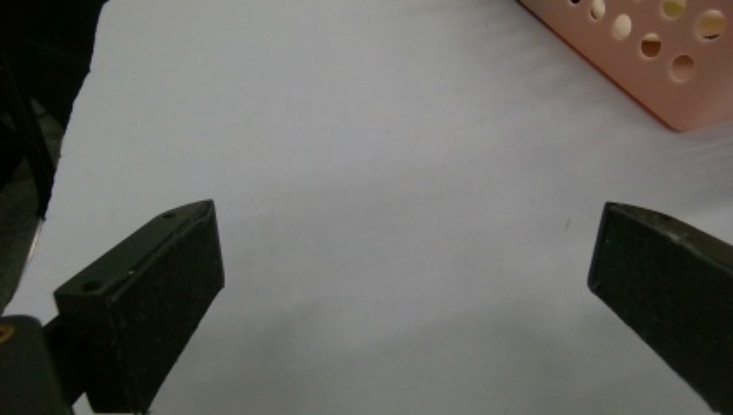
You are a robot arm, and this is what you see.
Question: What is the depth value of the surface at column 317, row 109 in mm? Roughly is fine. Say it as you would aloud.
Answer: one hundred eighty-two millimetres

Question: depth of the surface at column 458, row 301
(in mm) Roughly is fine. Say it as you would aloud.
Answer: one hundred twenty-four millimetres

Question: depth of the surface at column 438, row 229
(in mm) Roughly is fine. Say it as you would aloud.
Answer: one hundred forty millimetres

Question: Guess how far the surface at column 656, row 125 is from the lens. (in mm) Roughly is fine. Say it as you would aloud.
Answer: one hundred sixty-one millimetres

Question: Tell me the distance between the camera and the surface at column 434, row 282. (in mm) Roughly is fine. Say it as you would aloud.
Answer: one hundred twenty-nine millimetres

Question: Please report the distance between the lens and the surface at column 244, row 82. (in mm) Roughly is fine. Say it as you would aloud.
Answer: one hundred ninety-six millimetres

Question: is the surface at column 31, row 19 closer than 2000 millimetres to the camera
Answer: yes

